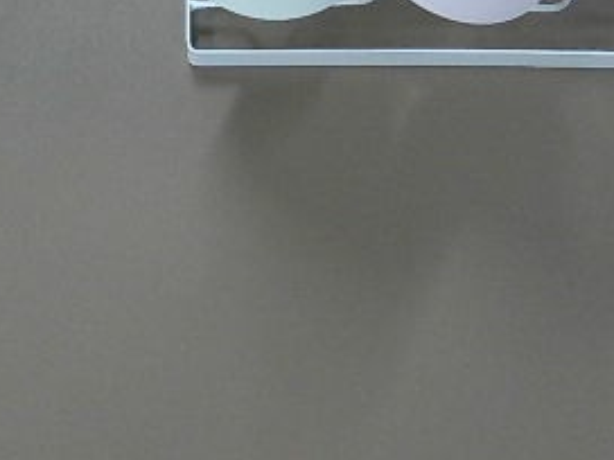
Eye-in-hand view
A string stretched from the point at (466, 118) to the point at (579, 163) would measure 2.1 inches.
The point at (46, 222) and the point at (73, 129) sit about 1.8 inches from each other.
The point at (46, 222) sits 17.6 inches from the camera.
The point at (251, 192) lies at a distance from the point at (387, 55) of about 3.5 inches.
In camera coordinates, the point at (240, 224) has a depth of 18.0 inches.
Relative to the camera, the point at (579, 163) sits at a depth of 18.9 inches.
